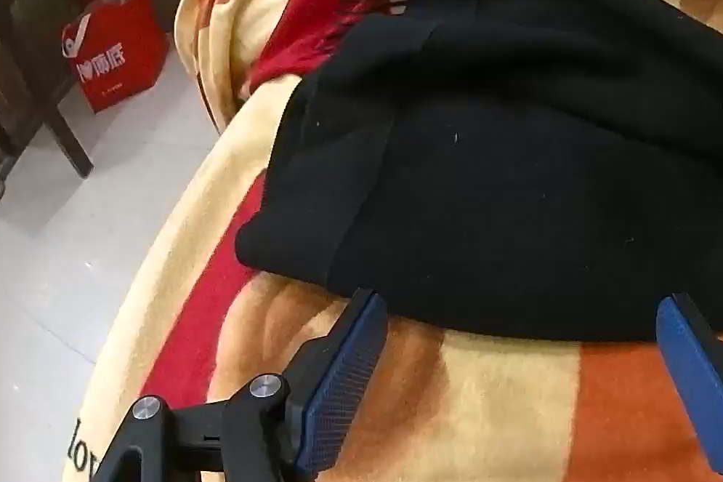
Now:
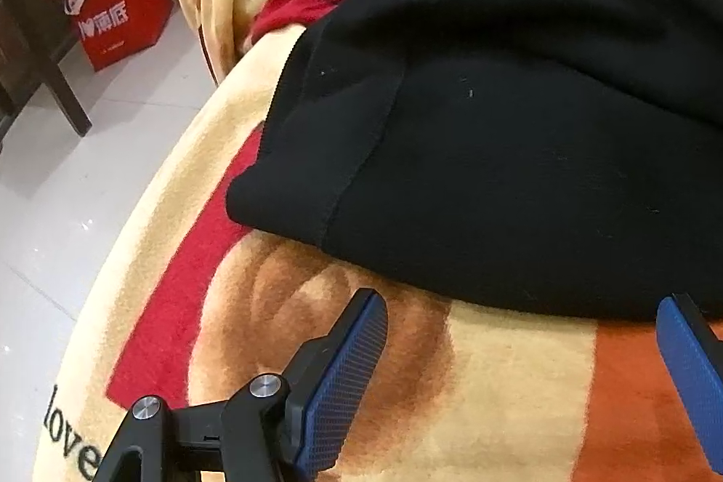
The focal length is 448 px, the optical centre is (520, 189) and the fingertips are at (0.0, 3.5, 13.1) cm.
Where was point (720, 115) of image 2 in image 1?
[695, 143]
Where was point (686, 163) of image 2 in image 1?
[663, 192]
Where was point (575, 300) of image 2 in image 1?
[562, 324]
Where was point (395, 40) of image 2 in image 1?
[385, 88]
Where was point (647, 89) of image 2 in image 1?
[624, 123]
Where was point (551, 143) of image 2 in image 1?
[533, 181]
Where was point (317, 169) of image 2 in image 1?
[318, 214]
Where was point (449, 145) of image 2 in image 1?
[439, 188]
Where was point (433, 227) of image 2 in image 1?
[426, 265]
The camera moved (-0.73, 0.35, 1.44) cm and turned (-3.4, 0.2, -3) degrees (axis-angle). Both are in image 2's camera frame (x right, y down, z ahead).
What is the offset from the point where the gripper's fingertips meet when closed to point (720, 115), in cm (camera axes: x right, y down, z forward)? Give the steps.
Match in image 1: (695, 143)
Lens distortion: too large to triangulate
Depth ≈ 19.6 cm
Right of the camera ≈ 9.5 cm
Down from the camera ≈ -3.5 cm
From the fingertips = (right, down, depth) - fingertips = (9.5, -3.5, 19.6) - (0.0, 3.5, 13.1) = (9.5, -7.0, 6.5) cm
Between the fingers? no
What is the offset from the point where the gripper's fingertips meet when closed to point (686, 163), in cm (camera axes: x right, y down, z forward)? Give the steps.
Match in image 1: (663, 192)
Lens distortion: too large to triangulate
Depth ≈ 18.3 cm
Right of the camera ≈ 7.1 cm
Down from the camera ≈ -1.1 cm
From the fingertips = (right, down, depth) - fingertips = (7.1, -1.1, 18.3) - (0.0, 3.5, 13.1) = (7.1, -4.6, 5.2) cm
Between the fingers? no
